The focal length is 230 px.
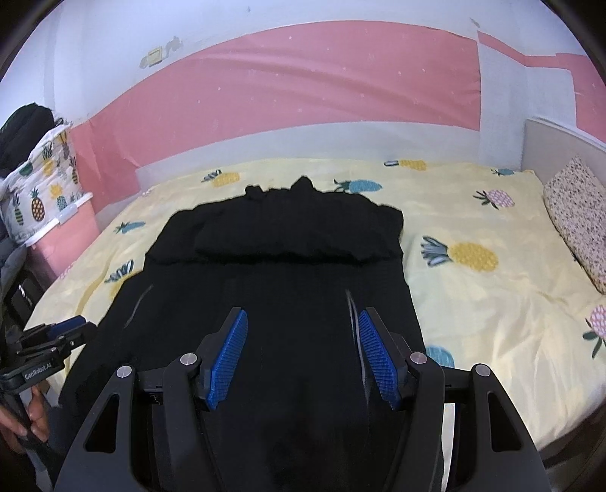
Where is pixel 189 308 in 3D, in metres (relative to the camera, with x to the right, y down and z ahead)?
(-0.166, 0.080, 0.315)

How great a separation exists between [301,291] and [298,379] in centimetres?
13.4

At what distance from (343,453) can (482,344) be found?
23.2cm

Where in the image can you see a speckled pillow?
(576, 216)

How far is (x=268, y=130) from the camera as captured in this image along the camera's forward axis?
0.855 metres

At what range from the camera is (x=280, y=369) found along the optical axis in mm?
216

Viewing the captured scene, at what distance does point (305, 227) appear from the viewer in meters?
0.393

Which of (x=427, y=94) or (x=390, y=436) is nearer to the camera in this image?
(x=390, y=436)

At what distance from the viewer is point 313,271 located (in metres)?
0.356

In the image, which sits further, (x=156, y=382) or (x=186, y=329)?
(x=186, y=329)

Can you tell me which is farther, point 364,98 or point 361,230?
point 364,98

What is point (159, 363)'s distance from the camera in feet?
0.756

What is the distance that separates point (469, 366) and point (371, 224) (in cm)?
28.6

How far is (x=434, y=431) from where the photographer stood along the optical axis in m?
0.040

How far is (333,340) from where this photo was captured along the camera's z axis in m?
0.246

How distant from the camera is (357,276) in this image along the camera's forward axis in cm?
33.6

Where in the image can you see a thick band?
[288,238]

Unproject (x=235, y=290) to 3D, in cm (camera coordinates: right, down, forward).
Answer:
(-9.8, 5.4, 33.8)

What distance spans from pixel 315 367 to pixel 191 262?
0.320m
